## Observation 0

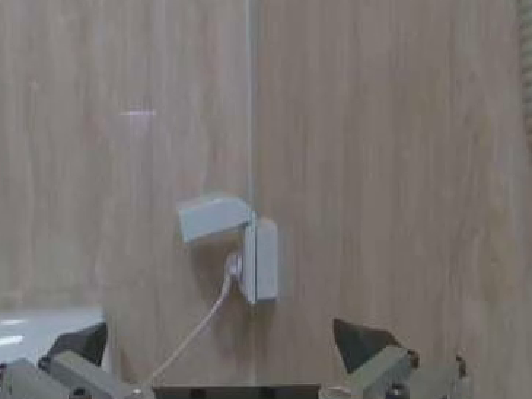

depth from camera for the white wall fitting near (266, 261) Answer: around 0.722 m
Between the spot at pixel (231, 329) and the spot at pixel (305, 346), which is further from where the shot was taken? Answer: the spot at pixel (231, 329)
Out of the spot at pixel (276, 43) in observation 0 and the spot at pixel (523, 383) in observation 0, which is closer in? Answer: the spot at pixel (523, 383) in observation 0
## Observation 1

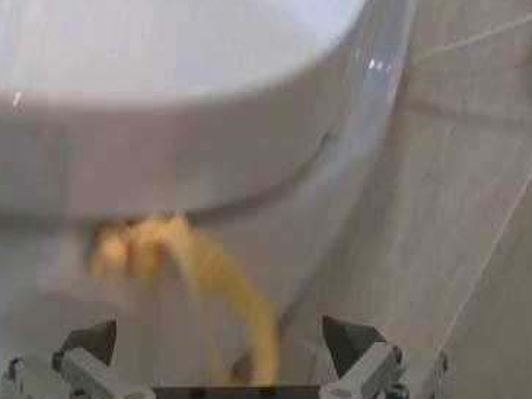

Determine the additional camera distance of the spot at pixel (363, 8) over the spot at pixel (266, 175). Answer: around 0.090 m
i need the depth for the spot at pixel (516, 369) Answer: around 0.571 m
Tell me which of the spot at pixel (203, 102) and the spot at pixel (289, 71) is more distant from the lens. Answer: the spot at pixel (289, 71)
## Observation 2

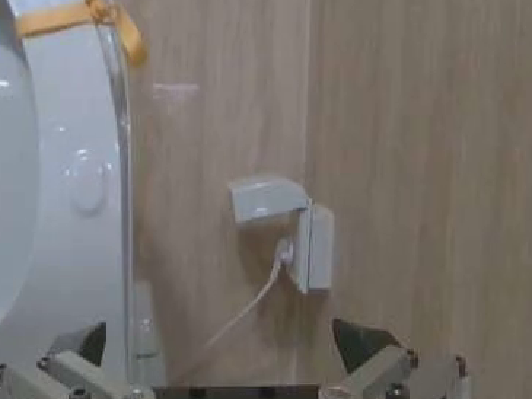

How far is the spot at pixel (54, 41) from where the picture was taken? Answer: around 0.458 m
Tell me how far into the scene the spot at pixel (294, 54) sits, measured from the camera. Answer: around 0.820 m
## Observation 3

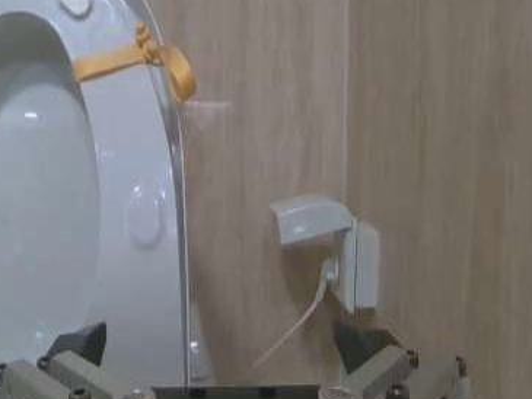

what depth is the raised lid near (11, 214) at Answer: around 0.509 m
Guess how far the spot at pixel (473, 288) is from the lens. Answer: around 0.497 m
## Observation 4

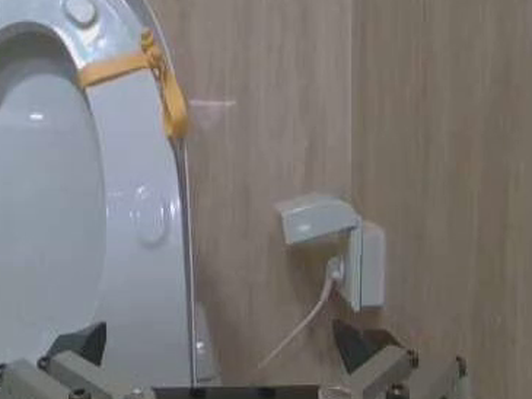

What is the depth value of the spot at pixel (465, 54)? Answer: around 0.519 m
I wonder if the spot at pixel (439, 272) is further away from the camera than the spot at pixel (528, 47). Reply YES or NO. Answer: YES
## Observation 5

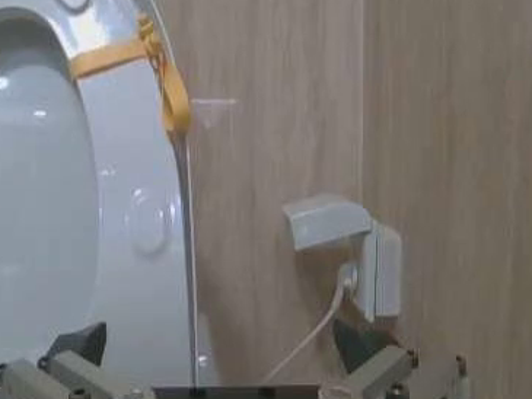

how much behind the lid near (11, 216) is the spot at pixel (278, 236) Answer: around 0.309 m
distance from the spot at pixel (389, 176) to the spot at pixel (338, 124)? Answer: around 0.121 m
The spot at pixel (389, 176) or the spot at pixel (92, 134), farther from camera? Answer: the spot at pixel (389, 176)
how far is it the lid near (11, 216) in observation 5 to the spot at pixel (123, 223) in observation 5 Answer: around 0.150 m
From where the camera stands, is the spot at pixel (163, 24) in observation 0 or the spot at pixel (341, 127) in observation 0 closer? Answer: the spot at pixel (341, 127) in observation 0
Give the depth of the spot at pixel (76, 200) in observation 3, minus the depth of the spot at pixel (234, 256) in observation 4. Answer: -0.302 m
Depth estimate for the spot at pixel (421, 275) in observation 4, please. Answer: around 0.612 m
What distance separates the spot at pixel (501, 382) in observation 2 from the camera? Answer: around 0.376 m
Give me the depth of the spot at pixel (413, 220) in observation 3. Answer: around 0.620 m
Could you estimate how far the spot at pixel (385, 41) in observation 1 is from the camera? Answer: around 0.580 m
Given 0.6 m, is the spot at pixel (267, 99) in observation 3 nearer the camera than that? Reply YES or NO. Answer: NO
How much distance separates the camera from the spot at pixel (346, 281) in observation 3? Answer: around 0.720 m
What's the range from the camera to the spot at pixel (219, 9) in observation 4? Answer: around 0.813 m
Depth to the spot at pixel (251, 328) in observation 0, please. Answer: around 0.821 m
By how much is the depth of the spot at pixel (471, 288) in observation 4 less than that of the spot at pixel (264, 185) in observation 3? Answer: 0.312 m
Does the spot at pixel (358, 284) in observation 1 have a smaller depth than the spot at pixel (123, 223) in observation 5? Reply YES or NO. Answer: NO
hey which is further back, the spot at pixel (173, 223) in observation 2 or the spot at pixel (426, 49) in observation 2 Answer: the spot at pixel (173, 223) in observation 2
